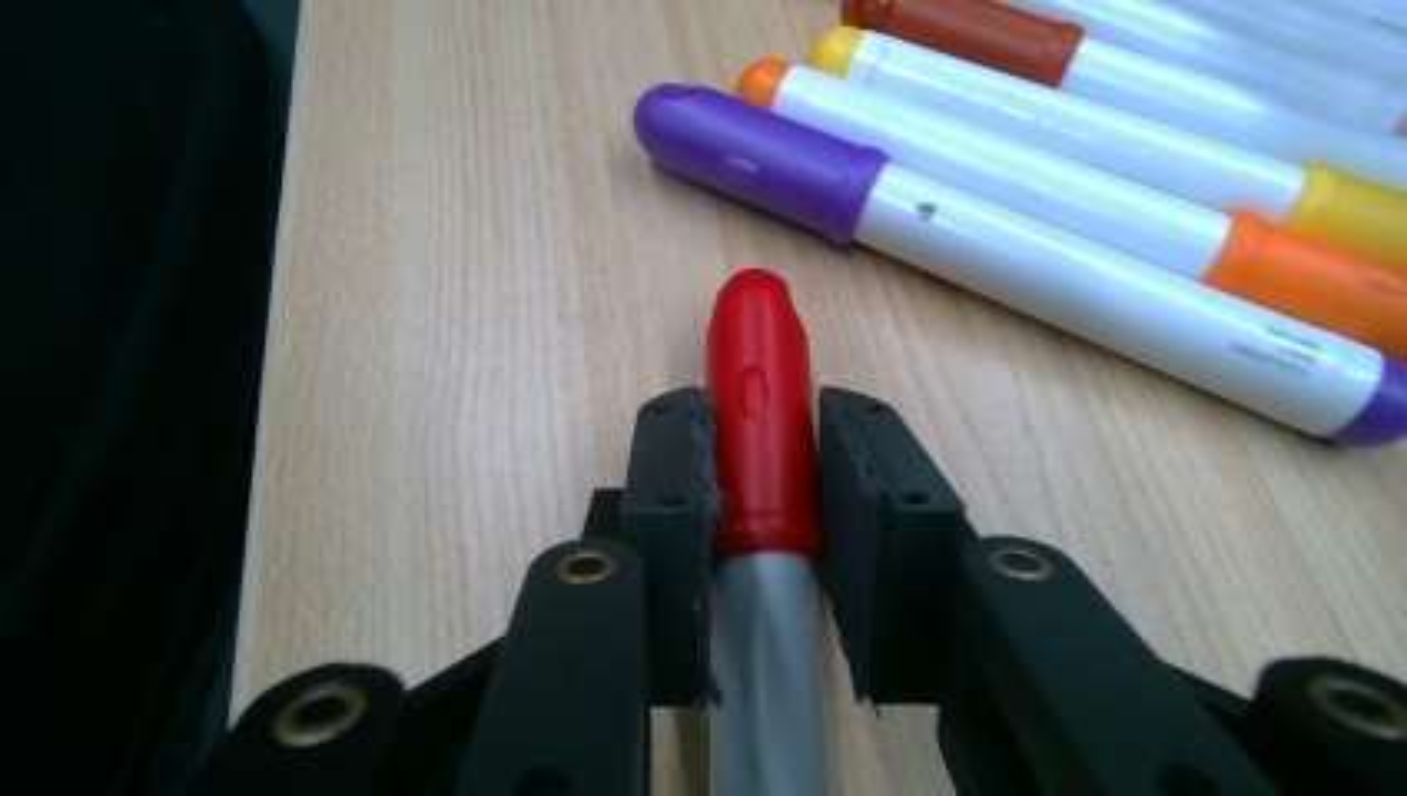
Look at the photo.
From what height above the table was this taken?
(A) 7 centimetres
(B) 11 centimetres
(B) 11 centimetres
